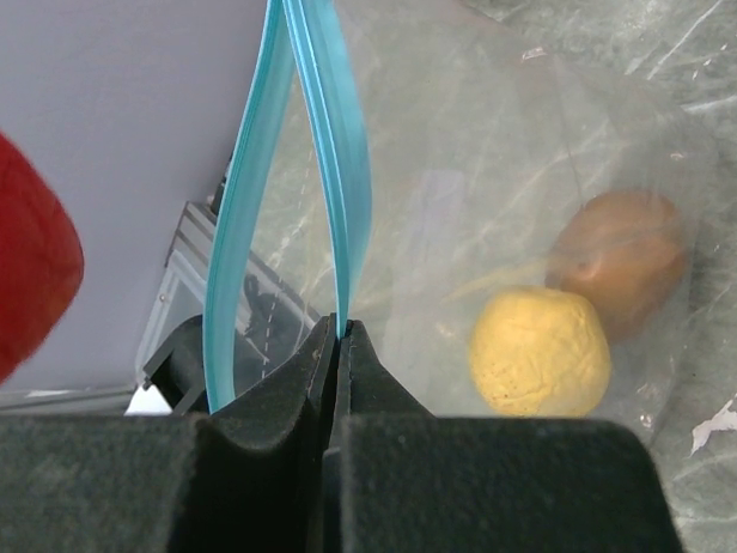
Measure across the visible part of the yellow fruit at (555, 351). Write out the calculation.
Actual size ≈ 6.6 cm
Opposite edges: (470, 351), (608, 351)
Size in the image = 608 − 470 = 138 px
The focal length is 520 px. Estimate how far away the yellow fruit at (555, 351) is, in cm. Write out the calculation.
Depth = focal length × actual size ÷ size in the image = 520 × 6.6 ÷ 138 = 24.9 cm
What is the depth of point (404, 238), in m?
0.437
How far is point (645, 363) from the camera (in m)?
0.311
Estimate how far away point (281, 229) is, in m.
0.546
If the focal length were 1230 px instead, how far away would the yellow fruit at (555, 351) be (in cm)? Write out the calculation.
Depth = focal length × actual size ÷ size in the image = 1230 × 6.6 ÷ 138 = 58.8 cm
